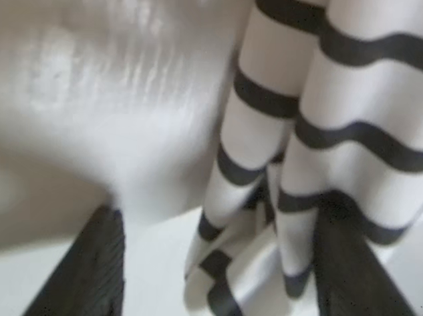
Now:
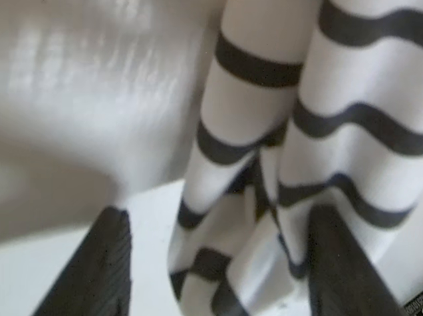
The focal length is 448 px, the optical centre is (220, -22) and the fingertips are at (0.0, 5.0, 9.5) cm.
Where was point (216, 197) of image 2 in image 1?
[232, 212]
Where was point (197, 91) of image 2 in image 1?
[217, 121]
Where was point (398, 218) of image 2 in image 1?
[397, 234]
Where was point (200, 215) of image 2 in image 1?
[218, 229]
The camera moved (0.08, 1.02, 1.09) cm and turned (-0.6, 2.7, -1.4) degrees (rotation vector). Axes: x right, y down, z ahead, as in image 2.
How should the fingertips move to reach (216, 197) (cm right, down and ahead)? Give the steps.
Match in image 1: (232, 212)
Lens distortion: small, but non-square pixels can throw off triangulation
Depth ≈ 9.2 cm
Right of the camera ≈ -0.1 cm
Down from the camera ≈ 4.2 cm
Offset = (right, down, depth) - fingertips = (-0.1, 4.2, 9.2) - (0.0, 5.0, 9.5) = (-0.1, -0.8, -0.3) cm
Is that point where the fingertips would close? yes
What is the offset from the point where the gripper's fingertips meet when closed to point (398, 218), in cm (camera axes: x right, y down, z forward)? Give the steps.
Match in image 1: (397, 234)
Lens distortion: small, but non-square pixels can throw off triangulation
Depth ≈ 8.6 cm
Right of the camera ≈ 3.4 cm
Down from the camera ≈ 4.3 cm
Offset = (right, down, depth) - fingertips = (3.4, 4.3, 8.6) - (0.0, 5.0, 9.5) = (3.4, -0.7, -0.9) cm
Is that point where the fingertips would close? maybe
